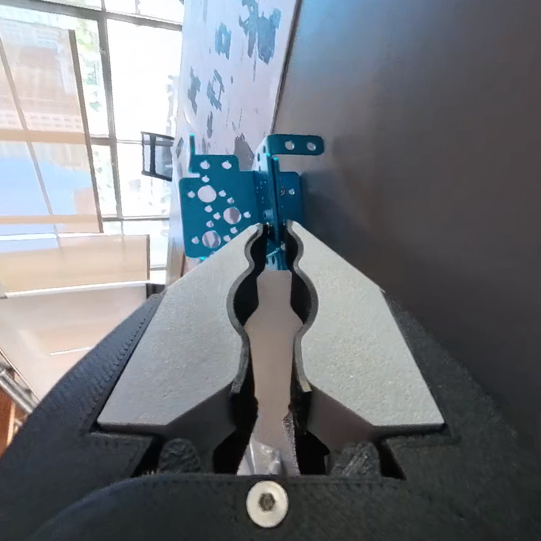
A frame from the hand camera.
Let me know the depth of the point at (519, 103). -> The point at (519, 103) sits about 0.079 metres away.
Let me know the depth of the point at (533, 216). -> The point at (533, 216) sits about 0.079 metres away.
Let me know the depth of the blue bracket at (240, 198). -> The blue bracket at (240, 198) sits about 0.163 metres away.
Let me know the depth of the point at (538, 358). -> The point at (538, 358) sits about 0.081 metres away.
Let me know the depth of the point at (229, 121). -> The point at (229, 121) sits about 0.287 metres away.
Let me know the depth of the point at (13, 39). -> The point at (13, 39) sits about 2.827 metres away.
